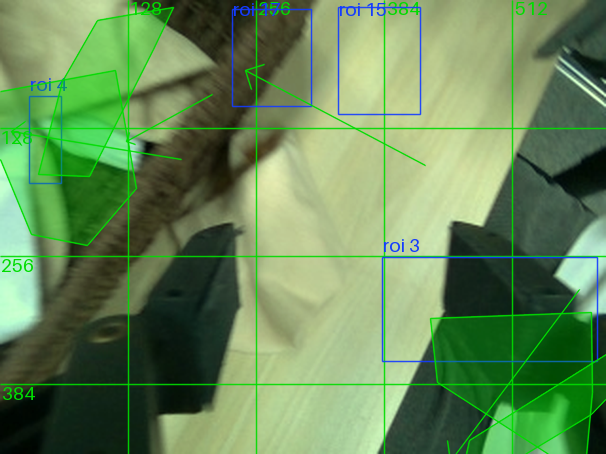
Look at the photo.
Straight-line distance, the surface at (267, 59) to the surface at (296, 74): 84 millimetres.
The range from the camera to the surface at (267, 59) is 169 millimetres.
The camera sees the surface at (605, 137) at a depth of 1163 millimetres.
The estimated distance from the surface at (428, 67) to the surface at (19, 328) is 274 millimetres.
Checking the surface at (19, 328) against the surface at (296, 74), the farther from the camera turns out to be the surface at (296, 74).
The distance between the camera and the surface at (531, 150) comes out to 1078 millimetres.
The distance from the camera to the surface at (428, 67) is 277 millimetres.
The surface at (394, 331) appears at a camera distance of 249 millimetres.
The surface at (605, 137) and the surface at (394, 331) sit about 1261 millimetres from each other.
